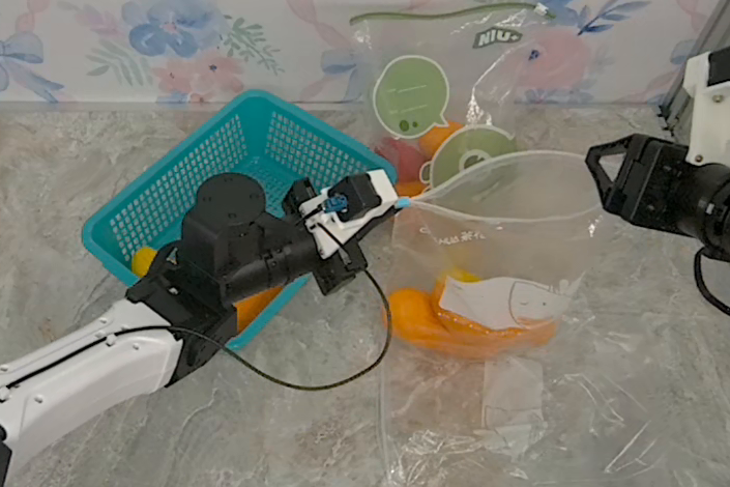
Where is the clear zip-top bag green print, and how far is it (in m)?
(424, 72), 0.975 m
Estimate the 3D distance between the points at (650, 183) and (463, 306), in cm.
30.3
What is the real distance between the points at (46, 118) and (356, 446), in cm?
69.0
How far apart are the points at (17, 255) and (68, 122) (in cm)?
25.4
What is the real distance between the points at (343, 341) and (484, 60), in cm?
40.1
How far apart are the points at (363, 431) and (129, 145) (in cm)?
55.7
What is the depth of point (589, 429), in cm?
90.0
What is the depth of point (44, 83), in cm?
123.6
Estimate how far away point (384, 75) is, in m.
0.96
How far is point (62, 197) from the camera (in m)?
1.12
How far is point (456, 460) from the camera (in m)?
0.88
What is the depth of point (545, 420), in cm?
89.7
